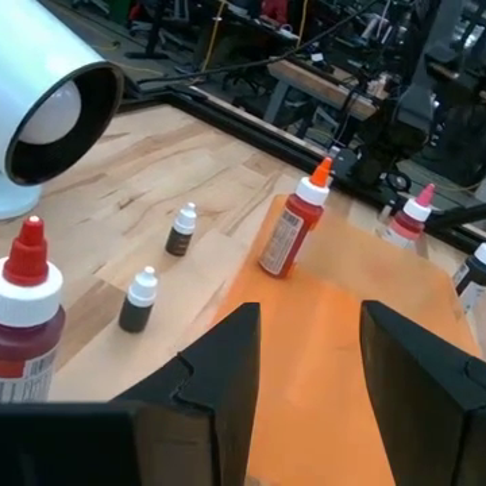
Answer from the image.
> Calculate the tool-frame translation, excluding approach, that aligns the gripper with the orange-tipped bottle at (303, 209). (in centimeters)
Right 1.4 cm, down 4.6 cm.
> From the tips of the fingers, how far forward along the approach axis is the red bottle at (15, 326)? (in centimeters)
4.7 cm.
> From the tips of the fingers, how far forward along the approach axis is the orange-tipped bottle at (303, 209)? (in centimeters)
28.1 cm.
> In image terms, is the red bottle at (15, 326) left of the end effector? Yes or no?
Yes.
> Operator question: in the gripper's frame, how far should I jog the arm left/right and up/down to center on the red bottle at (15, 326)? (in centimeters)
Left 10.8 cm, down 2.8 cm.
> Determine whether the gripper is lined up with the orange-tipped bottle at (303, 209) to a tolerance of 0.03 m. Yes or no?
No.
